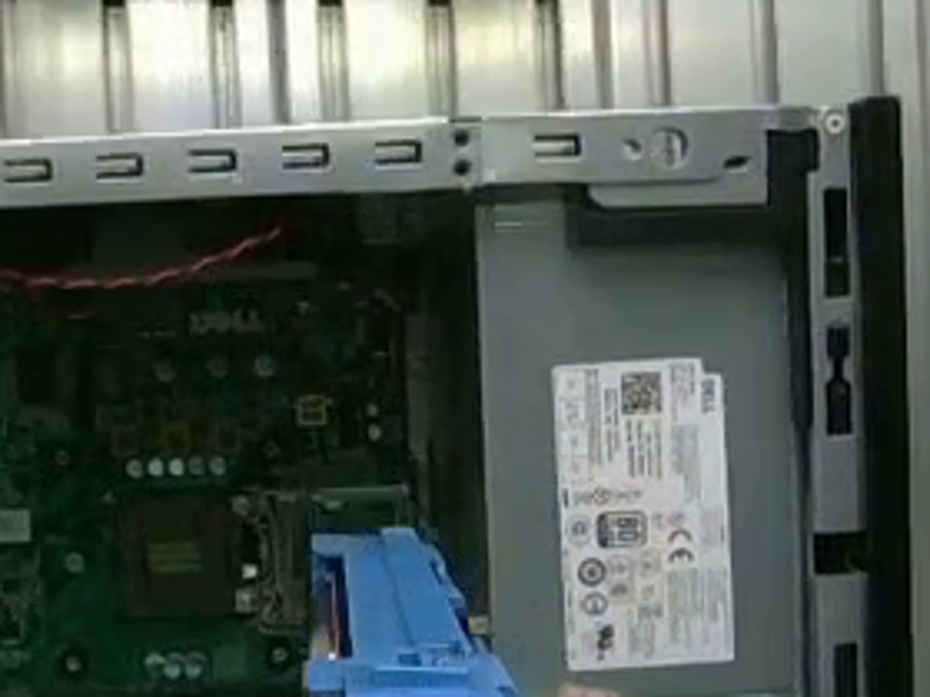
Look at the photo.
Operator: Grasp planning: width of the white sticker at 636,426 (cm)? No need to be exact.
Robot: ~4 centimeters.
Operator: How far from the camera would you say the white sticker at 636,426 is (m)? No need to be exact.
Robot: ~0.33 meters.
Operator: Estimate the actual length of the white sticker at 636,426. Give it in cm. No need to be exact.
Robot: ~8 centimeters.
